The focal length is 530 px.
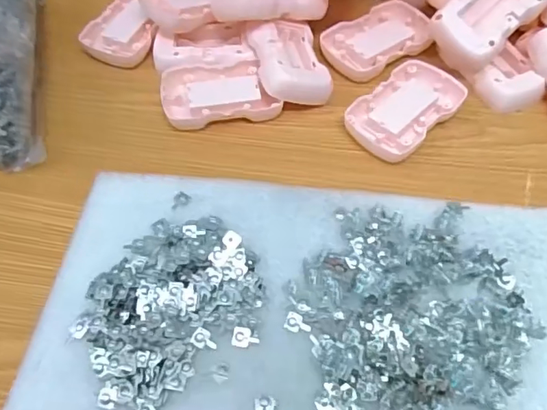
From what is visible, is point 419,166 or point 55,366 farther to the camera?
point 419,166

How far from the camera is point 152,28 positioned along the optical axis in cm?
42.4

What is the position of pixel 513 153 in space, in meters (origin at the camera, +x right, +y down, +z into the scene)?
(0.169, -0.037, 0.372)

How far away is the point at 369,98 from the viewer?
0.377 meters

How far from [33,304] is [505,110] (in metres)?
0.353

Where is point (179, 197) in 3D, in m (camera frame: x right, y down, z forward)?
(-0.061, -0.005, 0.342)

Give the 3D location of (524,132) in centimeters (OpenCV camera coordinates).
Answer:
(18.2, -5.3, 38.2)

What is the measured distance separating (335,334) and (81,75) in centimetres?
28.3

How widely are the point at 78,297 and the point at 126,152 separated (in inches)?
4.55

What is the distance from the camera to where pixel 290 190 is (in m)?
0.345

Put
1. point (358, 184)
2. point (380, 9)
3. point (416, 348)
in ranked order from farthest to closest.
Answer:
point (380, 9) > point (358, 184) > point (416, 348)

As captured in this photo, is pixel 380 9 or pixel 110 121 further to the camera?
pixel 380 9

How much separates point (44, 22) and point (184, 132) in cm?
18.2

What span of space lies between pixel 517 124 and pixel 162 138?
0.853 ft

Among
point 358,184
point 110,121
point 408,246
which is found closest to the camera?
point 408,246

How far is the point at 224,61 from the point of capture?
0.402m

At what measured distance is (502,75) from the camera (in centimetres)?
38.8

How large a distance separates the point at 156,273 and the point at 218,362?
6.4 centimetres

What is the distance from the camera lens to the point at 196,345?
0.285 metres

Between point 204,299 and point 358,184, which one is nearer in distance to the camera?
point 204,299

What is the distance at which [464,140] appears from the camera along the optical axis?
37.5cm

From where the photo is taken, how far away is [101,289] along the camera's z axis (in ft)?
0.991

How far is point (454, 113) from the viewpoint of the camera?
14.97 inches
